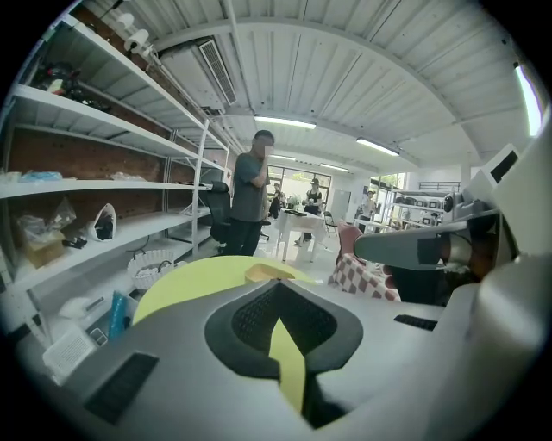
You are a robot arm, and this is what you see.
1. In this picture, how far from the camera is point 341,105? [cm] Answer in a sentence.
The camera is separated from point 341,105 by 185.5 centimetres.
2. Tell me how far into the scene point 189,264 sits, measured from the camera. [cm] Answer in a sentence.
The camera is separated from point 189,264 by 46.4 centimetres.
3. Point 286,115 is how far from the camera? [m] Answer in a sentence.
In this image, the depth of point 286,115 is roughly 2.433 metres.
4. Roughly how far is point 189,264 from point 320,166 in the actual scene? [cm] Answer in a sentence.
The actual distance between point 189,264 and point 320,166 is close to 580.0 centimetres.
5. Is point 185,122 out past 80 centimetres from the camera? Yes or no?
Yes.
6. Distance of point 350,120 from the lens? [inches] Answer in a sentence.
In camera coordinates, point 350,120 has a depth of 87.4 inches.
